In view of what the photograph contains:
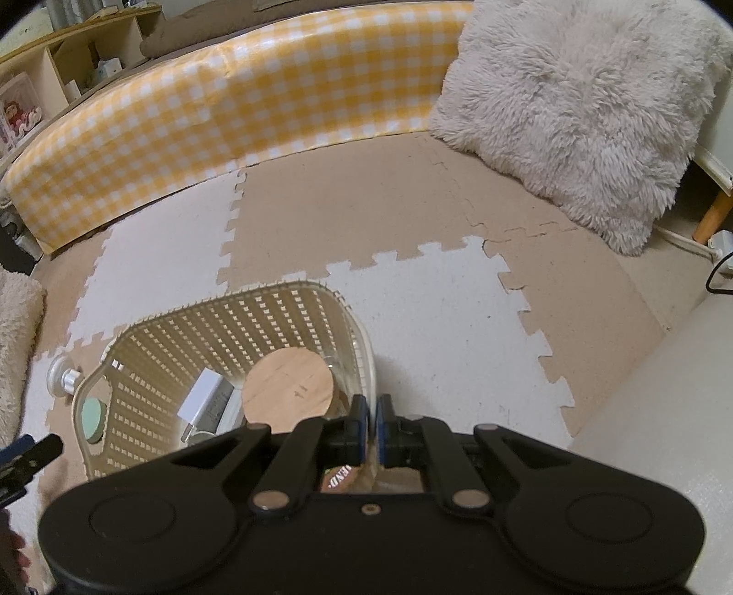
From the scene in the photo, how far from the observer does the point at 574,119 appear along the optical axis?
26.7 centimetres

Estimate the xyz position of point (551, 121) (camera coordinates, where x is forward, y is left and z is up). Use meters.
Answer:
(0.289, -0.193, 0.214)

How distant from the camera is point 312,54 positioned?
0.364 meters

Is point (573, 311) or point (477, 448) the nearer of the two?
point (477, 448)

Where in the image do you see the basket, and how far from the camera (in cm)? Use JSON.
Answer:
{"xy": [238, 320], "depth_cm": 22.8}

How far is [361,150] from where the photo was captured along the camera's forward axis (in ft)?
1.603

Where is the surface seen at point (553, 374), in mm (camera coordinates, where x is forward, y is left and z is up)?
(252, -148, -47)

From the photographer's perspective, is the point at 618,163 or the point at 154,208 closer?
the point at 618,163

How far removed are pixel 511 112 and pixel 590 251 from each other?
0.609 ft

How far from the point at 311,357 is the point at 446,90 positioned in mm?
440

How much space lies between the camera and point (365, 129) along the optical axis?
0.503 m

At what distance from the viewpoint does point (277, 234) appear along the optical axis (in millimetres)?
392

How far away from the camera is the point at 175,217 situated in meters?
0.464

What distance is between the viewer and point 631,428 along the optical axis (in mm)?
150

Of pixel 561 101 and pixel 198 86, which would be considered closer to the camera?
pixel 561 101

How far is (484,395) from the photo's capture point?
0.824 feet

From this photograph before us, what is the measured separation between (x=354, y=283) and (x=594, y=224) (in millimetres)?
283

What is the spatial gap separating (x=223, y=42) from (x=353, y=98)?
0.228 metres
